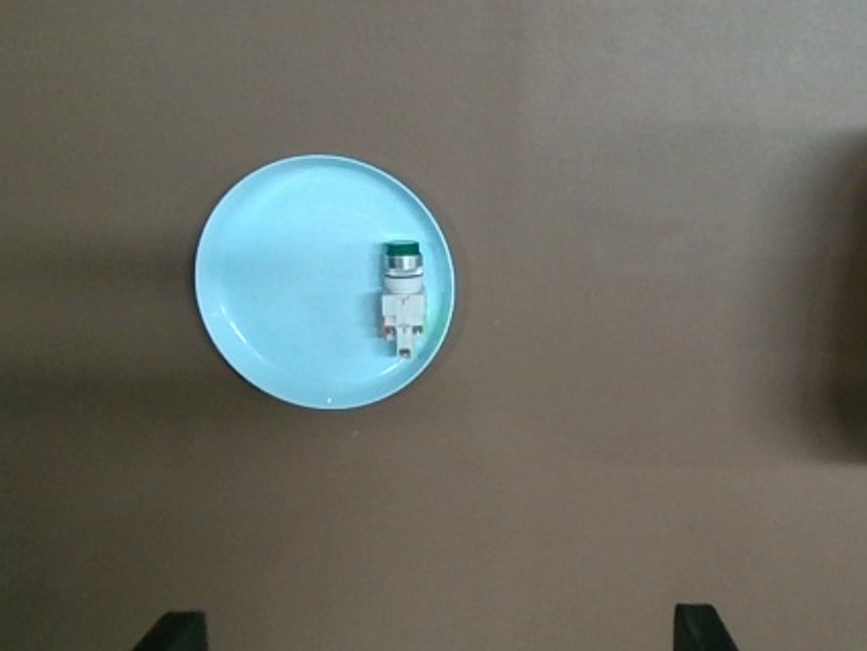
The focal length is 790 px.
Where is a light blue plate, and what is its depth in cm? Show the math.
Location: (292, 247)
Opposite edges: (196, 281), (452, 281)
Size in pixels = 452 − 196 = 256 px
Actual size ≈ 18.5 cm
Distance = focal length × actual size / size in pixels = 790 × 18.5 / 256 = 57.1 cm
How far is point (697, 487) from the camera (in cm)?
62.3
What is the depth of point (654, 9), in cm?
53.4
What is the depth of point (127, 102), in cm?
54.7
